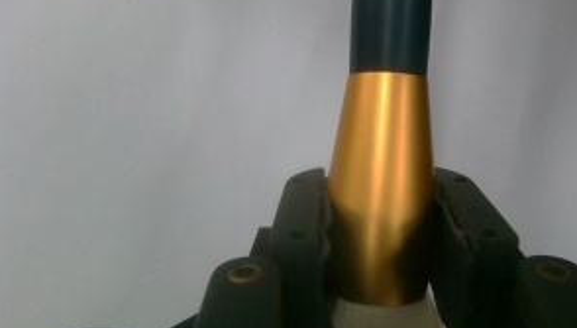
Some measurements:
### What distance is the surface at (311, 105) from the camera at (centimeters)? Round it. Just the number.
22

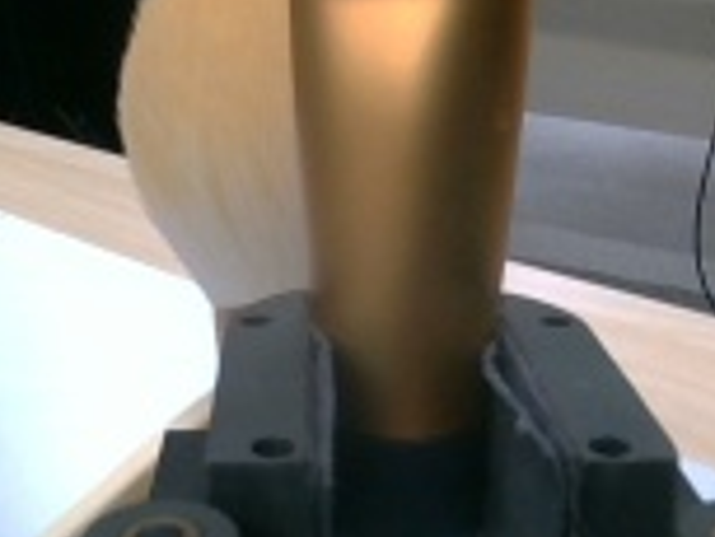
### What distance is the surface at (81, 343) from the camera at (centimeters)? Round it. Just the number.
37

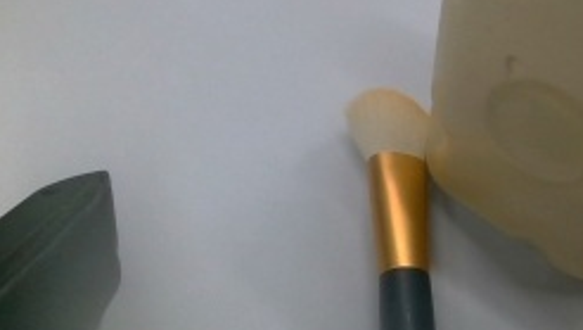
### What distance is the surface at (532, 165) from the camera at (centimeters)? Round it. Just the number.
14

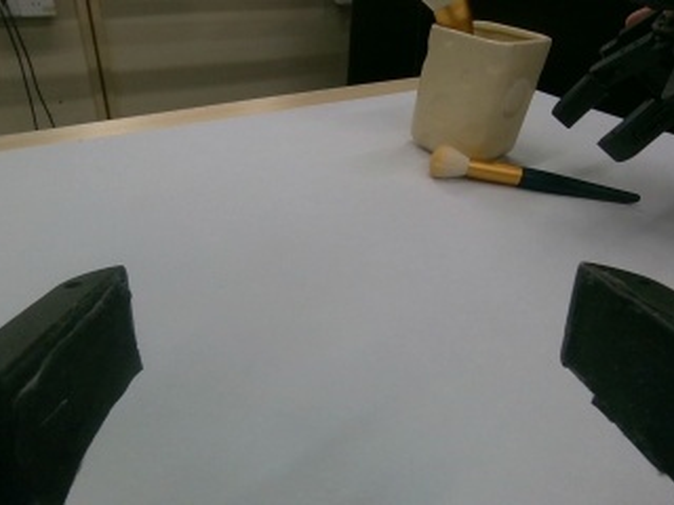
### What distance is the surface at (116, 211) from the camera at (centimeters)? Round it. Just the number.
31

